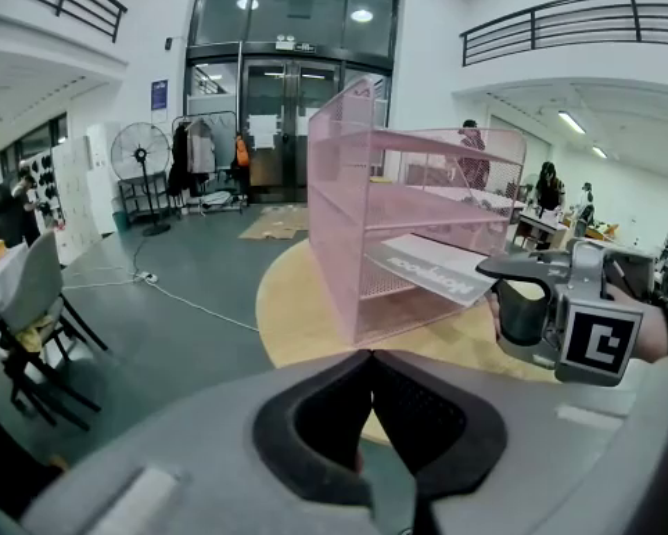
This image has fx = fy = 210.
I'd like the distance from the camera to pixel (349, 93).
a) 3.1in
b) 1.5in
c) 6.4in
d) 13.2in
c
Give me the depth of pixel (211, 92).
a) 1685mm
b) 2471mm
b
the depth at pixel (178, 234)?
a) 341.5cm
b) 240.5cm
b
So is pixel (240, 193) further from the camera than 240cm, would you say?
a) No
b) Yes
b
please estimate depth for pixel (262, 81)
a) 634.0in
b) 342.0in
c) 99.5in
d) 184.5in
c
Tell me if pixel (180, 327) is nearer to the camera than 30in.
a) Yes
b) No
b
